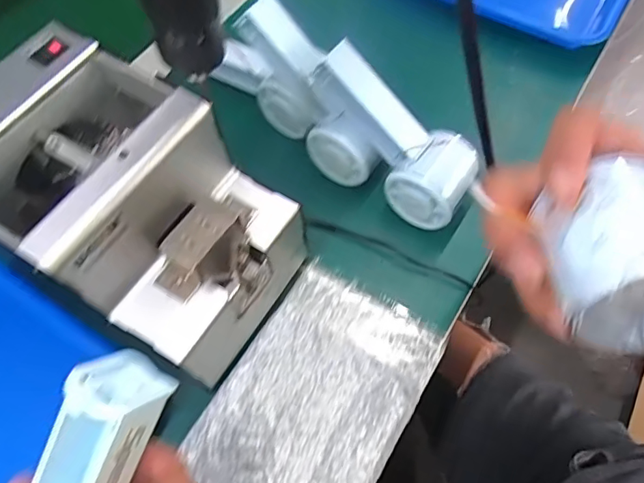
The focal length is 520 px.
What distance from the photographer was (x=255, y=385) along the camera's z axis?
0.368 metres

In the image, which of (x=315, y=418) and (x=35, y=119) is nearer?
(x=35, y=119)

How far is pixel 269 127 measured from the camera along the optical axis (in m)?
0.463

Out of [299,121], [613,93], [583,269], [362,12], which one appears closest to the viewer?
[583,269]

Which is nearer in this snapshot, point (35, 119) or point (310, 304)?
point (35, 119)

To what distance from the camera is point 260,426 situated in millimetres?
354

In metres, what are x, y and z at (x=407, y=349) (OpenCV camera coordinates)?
(0.062, 0.078, 0.370)

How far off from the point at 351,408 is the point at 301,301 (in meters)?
0.088

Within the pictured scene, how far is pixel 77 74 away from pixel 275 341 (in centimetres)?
21.3

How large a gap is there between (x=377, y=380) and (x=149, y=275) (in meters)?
0.165

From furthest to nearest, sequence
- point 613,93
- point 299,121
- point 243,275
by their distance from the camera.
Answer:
point 613,93, point 299,121, point 243,275

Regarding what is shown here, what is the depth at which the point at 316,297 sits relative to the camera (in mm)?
397

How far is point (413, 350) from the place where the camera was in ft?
1.213

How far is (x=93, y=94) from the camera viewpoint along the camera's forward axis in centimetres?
33.0

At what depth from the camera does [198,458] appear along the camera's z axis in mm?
346

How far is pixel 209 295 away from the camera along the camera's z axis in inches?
12.54

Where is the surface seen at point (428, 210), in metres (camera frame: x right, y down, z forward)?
(0.080, -0.023, 0.386)

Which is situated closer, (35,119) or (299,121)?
(35,119)

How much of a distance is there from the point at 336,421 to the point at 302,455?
0.101 feet

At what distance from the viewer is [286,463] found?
34.3 cm

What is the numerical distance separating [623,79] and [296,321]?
1.950 feet

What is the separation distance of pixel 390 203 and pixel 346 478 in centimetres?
20.3

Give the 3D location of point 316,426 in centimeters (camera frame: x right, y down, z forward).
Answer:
(-0.4, 12.5, 35.1)
